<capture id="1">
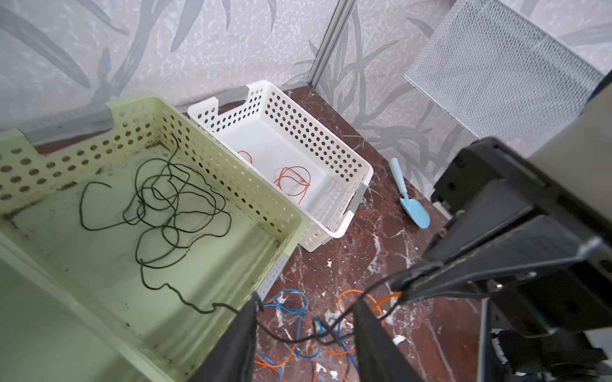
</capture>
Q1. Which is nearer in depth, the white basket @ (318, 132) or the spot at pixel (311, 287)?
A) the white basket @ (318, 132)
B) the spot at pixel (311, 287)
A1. B) the spot at pixel (311, 287)

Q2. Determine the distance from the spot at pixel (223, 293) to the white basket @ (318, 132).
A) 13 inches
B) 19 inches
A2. A) 13 inches

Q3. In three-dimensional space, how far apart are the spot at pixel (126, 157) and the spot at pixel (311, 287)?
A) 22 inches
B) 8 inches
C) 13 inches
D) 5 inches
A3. C) 13 inches

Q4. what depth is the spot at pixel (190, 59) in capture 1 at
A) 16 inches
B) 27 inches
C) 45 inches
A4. A) 16 inches

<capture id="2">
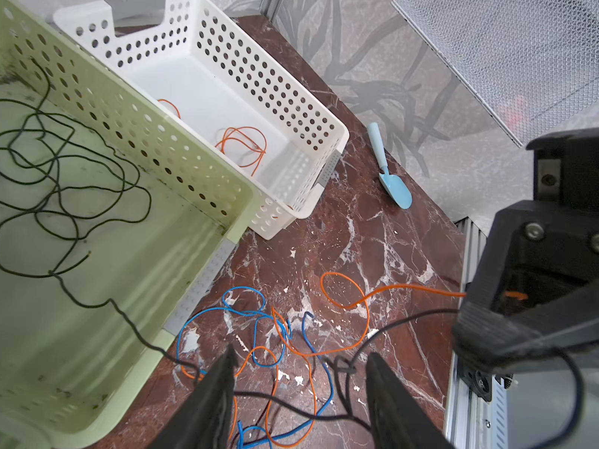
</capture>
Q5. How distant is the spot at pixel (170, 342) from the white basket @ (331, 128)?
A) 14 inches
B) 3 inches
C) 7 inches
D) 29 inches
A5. A) 14 inches

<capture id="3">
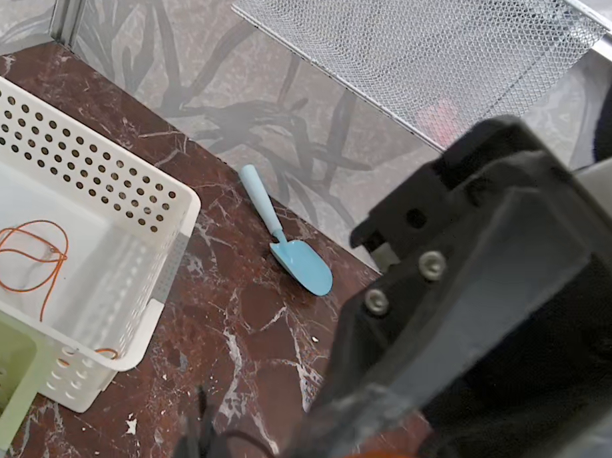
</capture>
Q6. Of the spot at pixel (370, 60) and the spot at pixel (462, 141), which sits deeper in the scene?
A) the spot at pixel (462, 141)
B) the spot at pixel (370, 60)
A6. B) the spot at pixel (370, 60)

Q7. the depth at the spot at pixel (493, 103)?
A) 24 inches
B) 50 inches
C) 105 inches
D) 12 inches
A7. A) 24 inches

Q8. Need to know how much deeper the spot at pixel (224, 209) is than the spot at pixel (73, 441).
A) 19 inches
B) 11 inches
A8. B) 11 inches

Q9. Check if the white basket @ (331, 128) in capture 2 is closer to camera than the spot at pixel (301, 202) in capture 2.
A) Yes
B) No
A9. B) No

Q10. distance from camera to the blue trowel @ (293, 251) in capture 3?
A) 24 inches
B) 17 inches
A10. A) 24 inches

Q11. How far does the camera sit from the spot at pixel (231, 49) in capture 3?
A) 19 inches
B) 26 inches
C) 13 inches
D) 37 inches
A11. B) 26 inches

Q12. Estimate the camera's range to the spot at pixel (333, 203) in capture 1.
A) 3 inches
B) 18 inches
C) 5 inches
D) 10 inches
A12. B) 18 inches

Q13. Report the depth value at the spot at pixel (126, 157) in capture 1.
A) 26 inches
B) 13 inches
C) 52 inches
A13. B) 13 inches

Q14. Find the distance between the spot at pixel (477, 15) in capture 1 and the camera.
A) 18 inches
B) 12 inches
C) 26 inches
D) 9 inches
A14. A) 18 inches

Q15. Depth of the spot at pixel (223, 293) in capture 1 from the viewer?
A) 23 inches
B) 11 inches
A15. B) 11 inches

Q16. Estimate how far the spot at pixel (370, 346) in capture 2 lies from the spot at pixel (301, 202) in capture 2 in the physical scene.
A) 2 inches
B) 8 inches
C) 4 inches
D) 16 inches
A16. B) 8 inches

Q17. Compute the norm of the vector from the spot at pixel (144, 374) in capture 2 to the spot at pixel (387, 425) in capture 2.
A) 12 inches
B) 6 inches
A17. B) 6 inches

